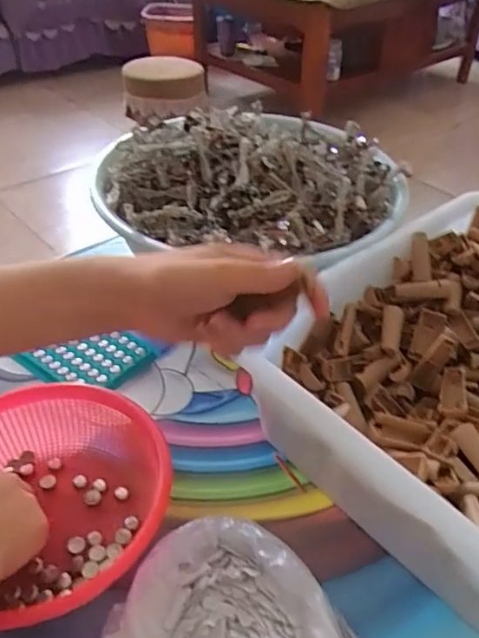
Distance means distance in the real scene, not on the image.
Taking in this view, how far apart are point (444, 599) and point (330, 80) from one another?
2.086 metres

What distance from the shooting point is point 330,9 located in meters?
1.782

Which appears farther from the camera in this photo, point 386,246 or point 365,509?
point 386,246

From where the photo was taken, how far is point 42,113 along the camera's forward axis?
210.4cm

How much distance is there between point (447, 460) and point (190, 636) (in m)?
0.207

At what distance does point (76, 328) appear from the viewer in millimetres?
362

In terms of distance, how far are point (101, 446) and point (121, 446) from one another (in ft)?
0.056

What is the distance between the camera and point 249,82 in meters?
2.289

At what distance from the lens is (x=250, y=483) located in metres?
0.448

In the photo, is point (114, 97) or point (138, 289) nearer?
point (138, 289)

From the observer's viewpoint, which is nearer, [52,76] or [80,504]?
[80,504]

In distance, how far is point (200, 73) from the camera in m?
1.879

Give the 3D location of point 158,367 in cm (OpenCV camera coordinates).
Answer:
(-7.5, 4.6, 53.6)

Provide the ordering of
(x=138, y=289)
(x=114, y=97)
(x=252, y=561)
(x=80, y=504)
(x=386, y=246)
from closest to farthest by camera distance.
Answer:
(x=138, y=289) → (x=252, y=561) → (x=80, y=504) → (x=386, y=246) → (x=114, y=97)

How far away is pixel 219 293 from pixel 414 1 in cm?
196.7

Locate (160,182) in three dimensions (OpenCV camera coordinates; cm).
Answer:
(-7.8, -13.7, 57.7)

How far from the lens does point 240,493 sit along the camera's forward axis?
1.448ft

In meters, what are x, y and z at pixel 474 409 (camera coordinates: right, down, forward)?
(0.188, 0.073, 0.436)

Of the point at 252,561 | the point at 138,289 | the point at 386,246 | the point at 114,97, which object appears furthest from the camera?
the point at 114,97

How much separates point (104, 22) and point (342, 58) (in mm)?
924

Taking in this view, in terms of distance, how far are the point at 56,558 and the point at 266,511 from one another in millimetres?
151

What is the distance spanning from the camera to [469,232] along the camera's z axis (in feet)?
1.786

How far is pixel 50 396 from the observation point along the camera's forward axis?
449mm
